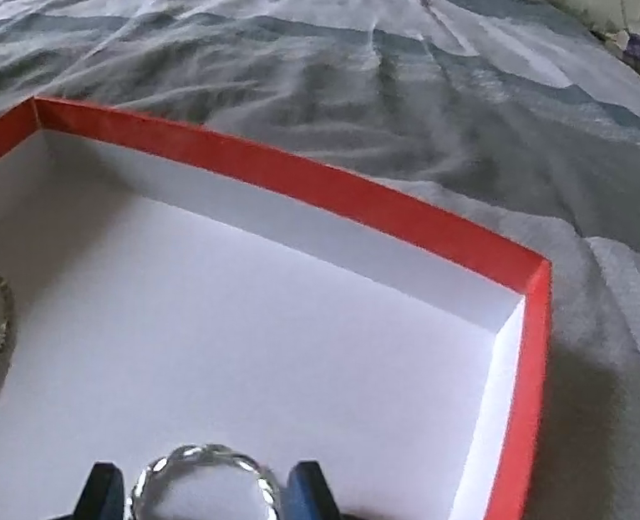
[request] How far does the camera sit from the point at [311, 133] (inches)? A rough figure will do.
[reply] 10
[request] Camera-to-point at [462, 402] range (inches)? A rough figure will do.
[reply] 6
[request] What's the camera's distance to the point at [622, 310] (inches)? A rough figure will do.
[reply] 8
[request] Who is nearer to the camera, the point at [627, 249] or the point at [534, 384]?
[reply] point at [534, 384]
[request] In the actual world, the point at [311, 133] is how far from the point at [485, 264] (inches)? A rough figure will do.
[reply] 5
